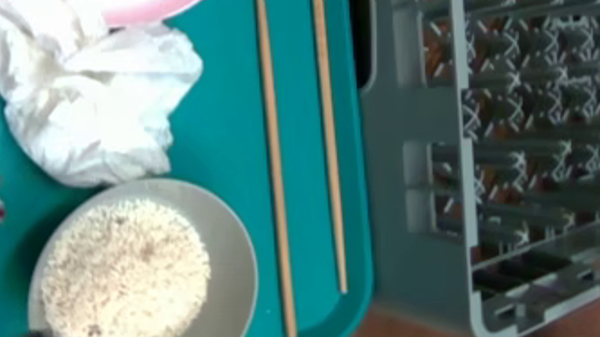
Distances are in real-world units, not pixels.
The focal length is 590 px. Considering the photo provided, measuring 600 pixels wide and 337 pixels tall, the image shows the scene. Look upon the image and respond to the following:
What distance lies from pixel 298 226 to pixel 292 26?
135 millimetres

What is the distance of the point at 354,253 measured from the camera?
16.58 inches

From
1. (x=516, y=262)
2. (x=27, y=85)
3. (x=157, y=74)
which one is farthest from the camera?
(x=516, y=262)

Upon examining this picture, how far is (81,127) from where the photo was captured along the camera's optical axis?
28.3 cm

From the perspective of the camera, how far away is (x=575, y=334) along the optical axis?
0.586 metres

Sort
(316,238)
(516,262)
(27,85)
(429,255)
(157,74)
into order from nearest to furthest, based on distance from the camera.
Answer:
(27,85)
(157,74)
(429,255)
(316,238)
(516,262)

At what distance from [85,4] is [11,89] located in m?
0.054

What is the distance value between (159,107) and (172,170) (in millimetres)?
49

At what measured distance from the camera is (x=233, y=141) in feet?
1.222

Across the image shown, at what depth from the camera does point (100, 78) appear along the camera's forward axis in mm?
285

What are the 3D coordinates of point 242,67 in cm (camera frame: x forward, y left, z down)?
(37.3, 3.7, -6.4)

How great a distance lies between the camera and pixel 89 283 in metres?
0.314

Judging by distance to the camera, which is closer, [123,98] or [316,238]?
[123,98]

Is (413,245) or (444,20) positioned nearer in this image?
(444,20)

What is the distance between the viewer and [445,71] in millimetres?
362

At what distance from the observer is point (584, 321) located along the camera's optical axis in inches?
23.33

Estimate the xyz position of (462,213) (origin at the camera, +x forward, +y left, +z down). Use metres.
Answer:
(0.353, -0.098, 0.027)

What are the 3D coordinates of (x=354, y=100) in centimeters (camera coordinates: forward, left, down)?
(40.6, -3.7, -4.8)

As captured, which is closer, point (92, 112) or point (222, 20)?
point (92, 112)

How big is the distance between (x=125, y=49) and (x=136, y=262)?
11.8cm

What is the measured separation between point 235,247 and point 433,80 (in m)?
0.158

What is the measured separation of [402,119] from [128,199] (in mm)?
179

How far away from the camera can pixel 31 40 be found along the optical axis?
0.276 meters
